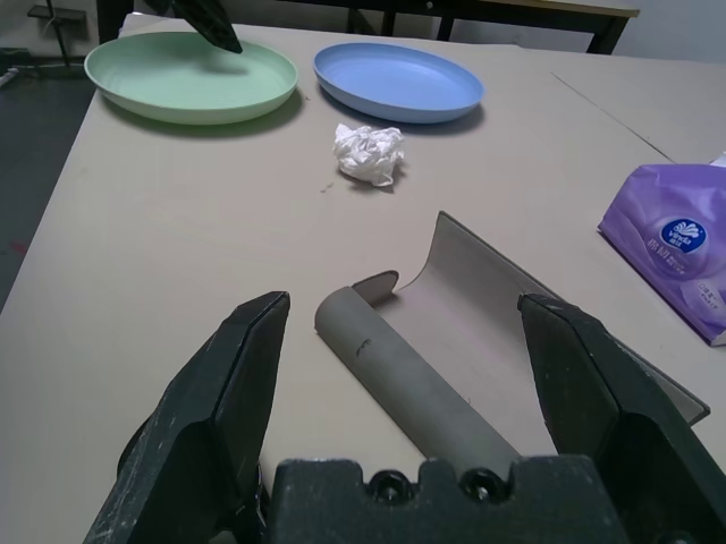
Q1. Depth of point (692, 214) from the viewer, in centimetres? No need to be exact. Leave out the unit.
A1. 28

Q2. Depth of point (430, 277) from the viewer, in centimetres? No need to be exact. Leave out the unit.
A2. 28

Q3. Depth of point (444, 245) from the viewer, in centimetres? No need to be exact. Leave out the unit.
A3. 26

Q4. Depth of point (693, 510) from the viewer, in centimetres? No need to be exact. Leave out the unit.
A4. 6

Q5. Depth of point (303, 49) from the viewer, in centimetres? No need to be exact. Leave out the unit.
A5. 56

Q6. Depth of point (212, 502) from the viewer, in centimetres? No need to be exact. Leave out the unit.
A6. 8

